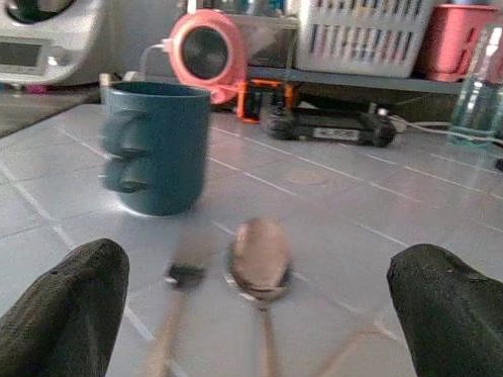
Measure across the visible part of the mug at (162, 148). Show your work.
Physical size: about 7.3 cm
Endpoints: (101, 143), (206, 153)
Apparent size = sqrt((206 - 101)^2 + (153 - 143)^2) = 105 px
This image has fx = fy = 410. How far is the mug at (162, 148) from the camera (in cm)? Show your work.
Distance from the camera = focal length * physical size / apparent size = 410 * 7.3 / 105 = 28.5 cm
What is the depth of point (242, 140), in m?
0.56
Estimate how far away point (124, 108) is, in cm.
26.3
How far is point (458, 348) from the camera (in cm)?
7.2
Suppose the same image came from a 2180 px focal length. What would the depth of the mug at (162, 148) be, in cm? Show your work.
Distance from the camera = focal length * physical size / apparent size = 2180 * 7.3 / 105 = 151.6 cm
